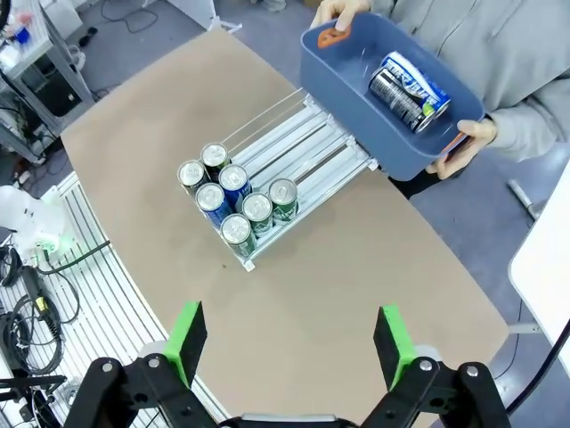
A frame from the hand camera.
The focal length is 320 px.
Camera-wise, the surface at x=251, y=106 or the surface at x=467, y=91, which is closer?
surface at x=467, y=91
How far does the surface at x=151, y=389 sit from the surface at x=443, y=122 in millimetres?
555
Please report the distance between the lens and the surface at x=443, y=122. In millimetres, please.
484
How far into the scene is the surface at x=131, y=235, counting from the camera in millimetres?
681
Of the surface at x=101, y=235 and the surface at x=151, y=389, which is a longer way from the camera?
surface at x=101, y=235
